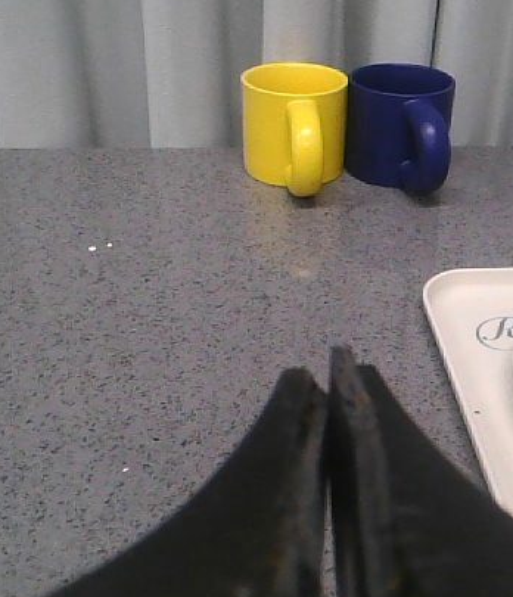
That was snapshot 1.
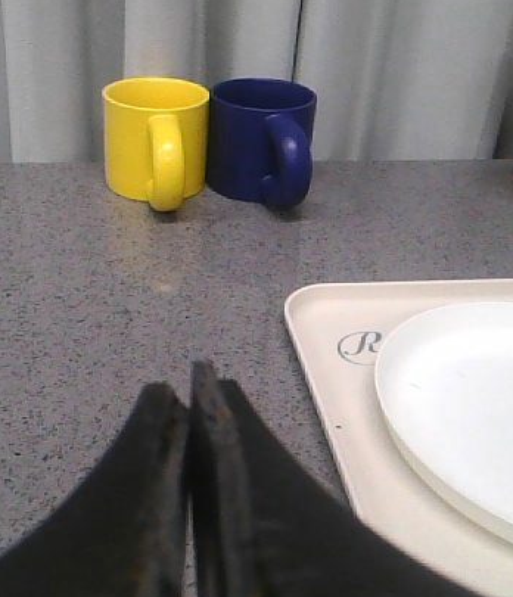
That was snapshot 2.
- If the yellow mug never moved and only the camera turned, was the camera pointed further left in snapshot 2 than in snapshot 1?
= no
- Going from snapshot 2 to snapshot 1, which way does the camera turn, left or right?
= left
